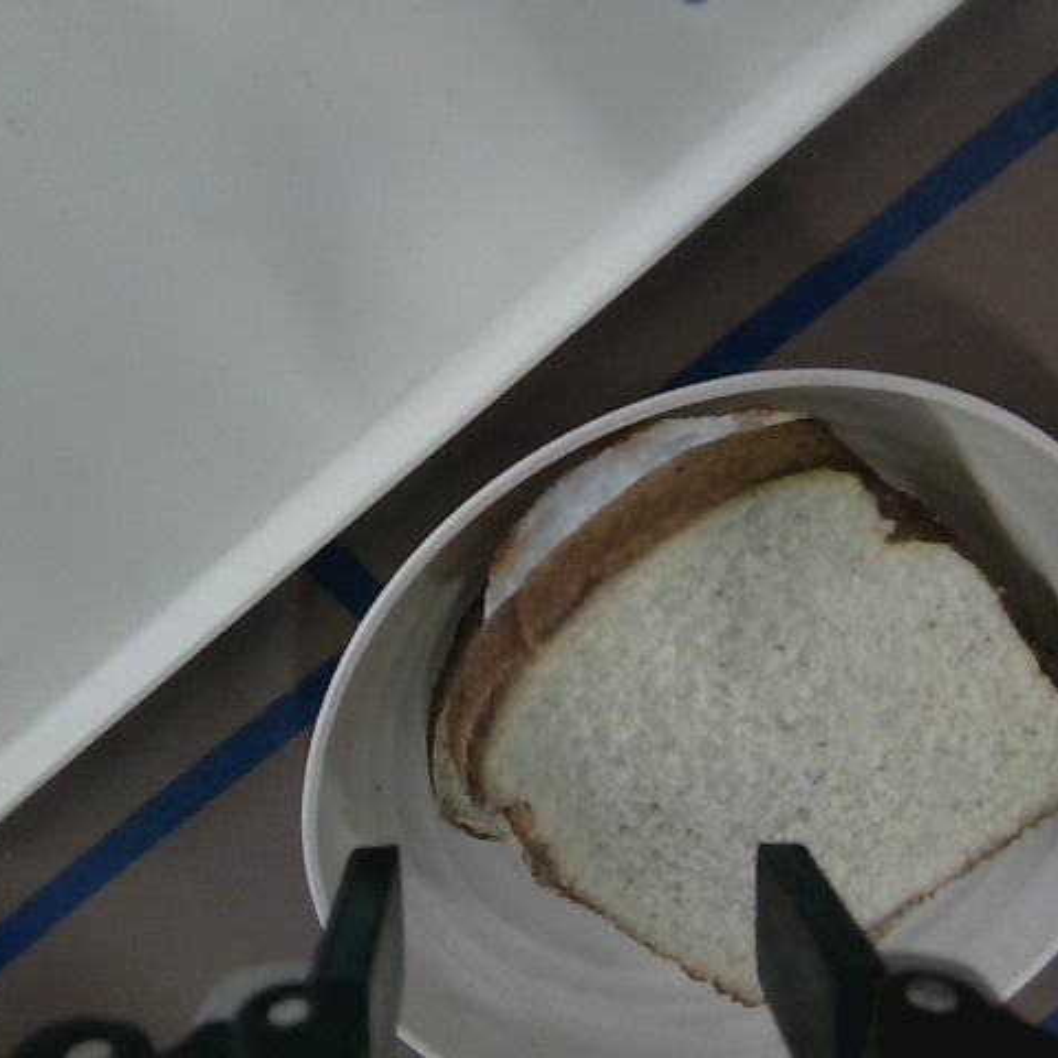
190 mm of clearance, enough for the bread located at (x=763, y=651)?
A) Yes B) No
A)
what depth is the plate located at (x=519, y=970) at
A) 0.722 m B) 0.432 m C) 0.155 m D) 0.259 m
D)
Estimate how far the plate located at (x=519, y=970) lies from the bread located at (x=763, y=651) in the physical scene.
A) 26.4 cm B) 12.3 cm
B)
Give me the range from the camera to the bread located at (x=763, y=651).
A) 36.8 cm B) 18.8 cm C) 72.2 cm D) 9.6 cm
B)
